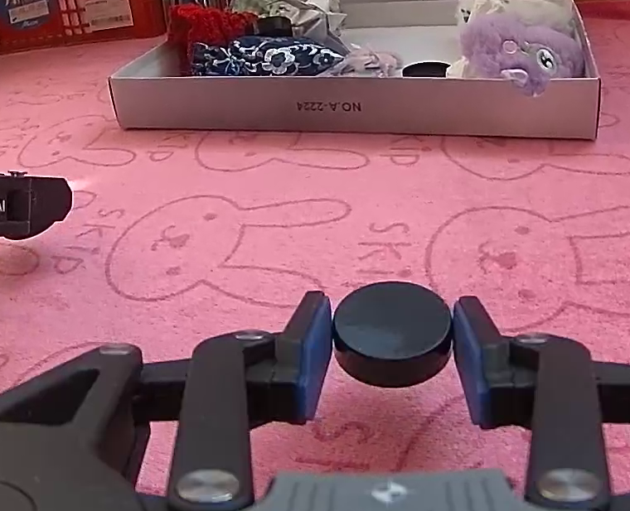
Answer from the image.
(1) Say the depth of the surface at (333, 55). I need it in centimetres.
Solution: 37.7 cm
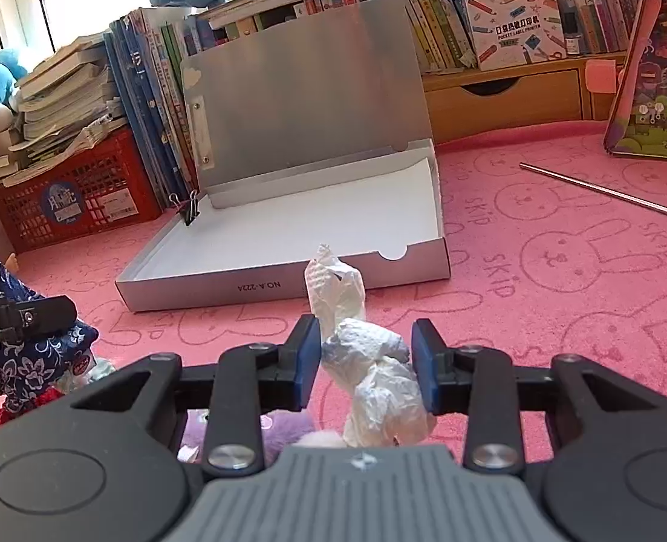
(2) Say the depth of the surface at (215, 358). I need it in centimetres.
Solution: 31.5 cm
